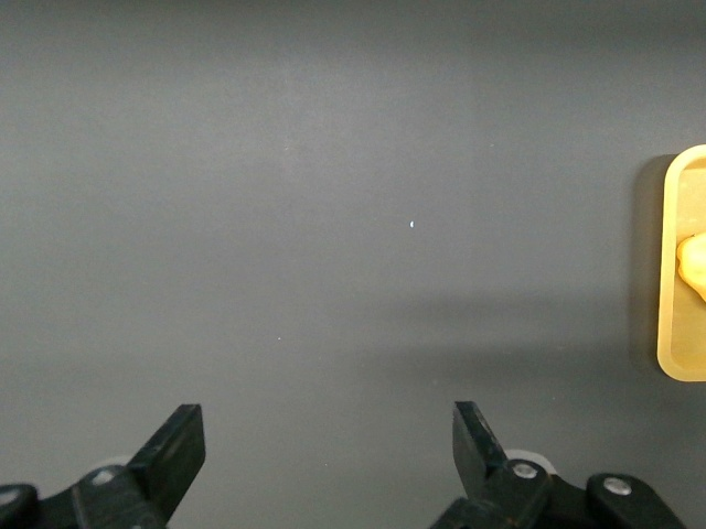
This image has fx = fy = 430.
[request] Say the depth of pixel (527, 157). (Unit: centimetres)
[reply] 48.6 centimetres
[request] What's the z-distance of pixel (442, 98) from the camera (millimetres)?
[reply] 483 millimetres
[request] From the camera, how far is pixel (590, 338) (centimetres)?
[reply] 51.3 centimetres
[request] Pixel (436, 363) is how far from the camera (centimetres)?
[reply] 53.2 centimetres
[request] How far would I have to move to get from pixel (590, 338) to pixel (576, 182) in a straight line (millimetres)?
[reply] 188 millimetres
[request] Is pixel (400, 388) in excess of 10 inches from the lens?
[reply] yes
